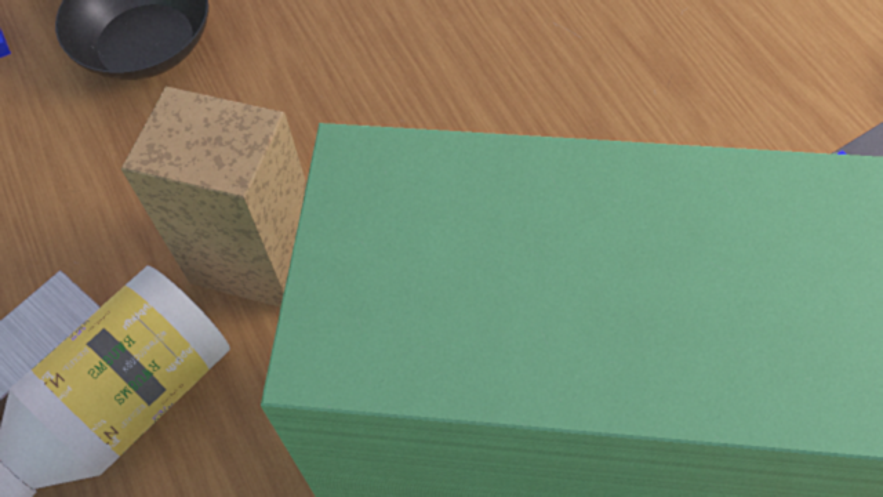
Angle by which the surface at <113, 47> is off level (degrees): 0 degrees
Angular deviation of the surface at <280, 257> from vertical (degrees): 0 degrees
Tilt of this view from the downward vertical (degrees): 29 degrees
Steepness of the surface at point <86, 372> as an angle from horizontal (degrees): 9 degrees
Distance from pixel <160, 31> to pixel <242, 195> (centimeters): 25.5 cm
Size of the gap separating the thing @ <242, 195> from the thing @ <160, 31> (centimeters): 9.9 cm
